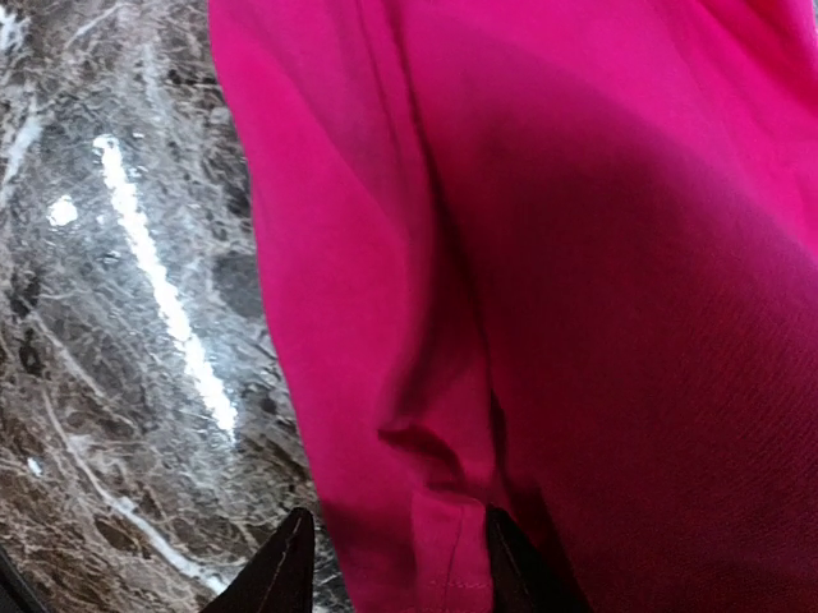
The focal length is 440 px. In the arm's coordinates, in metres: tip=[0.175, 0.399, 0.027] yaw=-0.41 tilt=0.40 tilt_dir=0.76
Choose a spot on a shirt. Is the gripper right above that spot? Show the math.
Shirt: at (435, 383)
Going straight down, the gripper lands at: (395, 517)
Error right in the image ≈ 0.009 m
Error up in the image ≈ 0.034 m
Image right, in the arm's axes = (cos(yaw), sin(yaw)) = (cos(-0.41), sin(-0.41)) = (0.917, -0.399)
Image up, in the arm's axes = (-sin(yaw), cos(yaw)) = (0.399, 0.917)
Move = error right * image right + error up * image up = 0.009 * (0.917, -0.399) + 0.034 * (0.399, 0.917) = (0.022, 0.028) m
Target = tip + move = (0.175, 0.399) + (0.022, 0.028) = (0.197, 0.427) m
Distance to move = sqrt(0.022^2 + 0.028^2) = 0.036 m
Lined up (within 0.02 m)? 0.036 >= 0.02, so no
